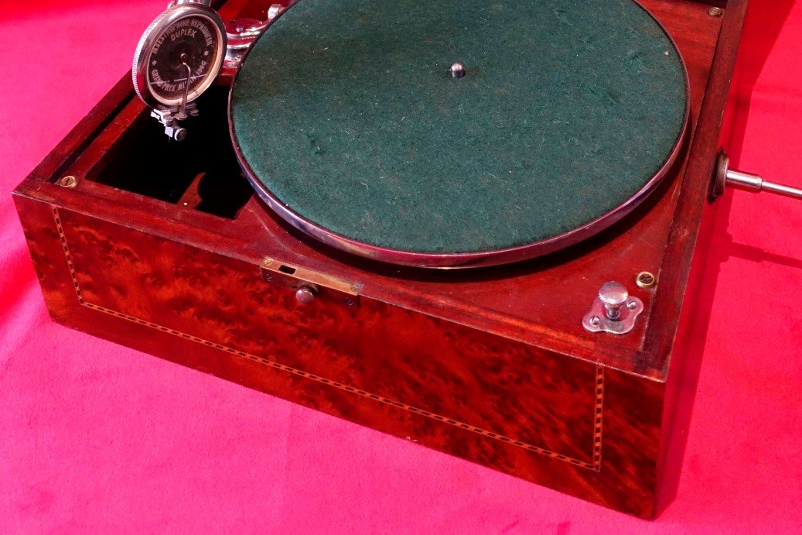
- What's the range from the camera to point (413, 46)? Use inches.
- Approximately 40.1 inches.
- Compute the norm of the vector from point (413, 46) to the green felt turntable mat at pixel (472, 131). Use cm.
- Approximately 8.0 centimeters.
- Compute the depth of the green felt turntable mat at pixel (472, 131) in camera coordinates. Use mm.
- Approximately 965 millimeters.
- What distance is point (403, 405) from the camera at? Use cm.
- Approximately 95.4 centimeters.
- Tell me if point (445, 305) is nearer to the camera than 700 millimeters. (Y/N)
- N.
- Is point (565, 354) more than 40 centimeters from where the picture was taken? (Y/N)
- Y.
